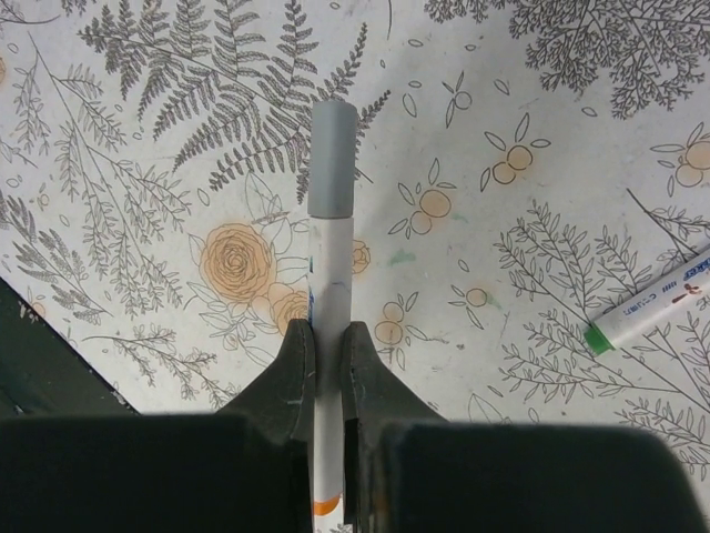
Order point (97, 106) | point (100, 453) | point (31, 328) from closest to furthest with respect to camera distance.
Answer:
point (100, 453) < point (97, 106) < point (31, 328)

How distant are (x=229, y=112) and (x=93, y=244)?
0.352 ft

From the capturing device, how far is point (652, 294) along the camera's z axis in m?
0.179

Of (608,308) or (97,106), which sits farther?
(97,106)

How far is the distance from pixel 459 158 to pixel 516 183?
24 millimetres

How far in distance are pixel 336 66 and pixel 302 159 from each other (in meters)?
0.041

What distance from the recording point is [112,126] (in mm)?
235

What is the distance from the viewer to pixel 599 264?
18.9 cm

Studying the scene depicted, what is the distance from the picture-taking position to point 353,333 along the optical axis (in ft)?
0.413

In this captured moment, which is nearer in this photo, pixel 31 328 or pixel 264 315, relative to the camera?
pixel 264 315

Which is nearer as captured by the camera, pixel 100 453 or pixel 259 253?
pixel 100 453

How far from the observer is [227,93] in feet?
0.706

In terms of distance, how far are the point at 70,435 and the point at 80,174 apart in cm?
25.3

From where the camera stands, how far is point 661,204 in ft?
0.590

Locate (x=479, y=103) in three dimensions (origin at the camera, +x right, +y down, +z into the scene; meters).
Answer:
(0.048, -0.063, 0.189)

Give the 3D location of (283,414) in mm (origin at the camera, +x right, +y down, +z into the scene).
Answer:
(-11, 24, 76)

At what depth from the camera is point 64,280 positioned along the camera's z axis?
262mm

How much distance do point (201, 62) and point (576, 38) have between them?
0.155 metres

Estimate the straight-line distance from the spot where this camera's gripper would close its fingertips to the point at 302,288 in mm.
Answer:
78

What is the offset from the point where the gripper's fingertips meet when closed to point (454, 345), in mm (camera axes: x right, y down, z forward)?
(50, 15, 62)

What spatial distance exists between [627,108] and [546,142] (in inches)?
1.13

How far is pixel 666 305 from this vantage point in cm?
17.5

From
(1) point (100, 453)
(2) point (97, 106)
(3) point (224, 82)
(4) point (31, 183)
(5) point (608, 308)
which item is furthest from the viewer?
(4) point (31, 183)

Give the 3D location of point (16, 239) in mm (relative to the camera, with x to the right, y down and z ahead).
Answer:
(-195, -16, 266)

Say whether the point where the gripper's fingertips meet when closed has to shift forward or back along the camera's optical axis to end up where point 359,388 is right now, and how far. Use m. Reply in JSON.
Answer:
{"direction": "back", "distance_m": 0.059}

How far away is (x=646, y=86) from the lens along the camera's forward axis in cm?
17.4

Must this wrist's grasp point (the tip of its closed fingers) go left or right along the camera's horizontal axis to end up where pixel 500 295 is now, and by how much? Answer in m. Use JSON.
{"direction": "right", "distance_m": 0.067}
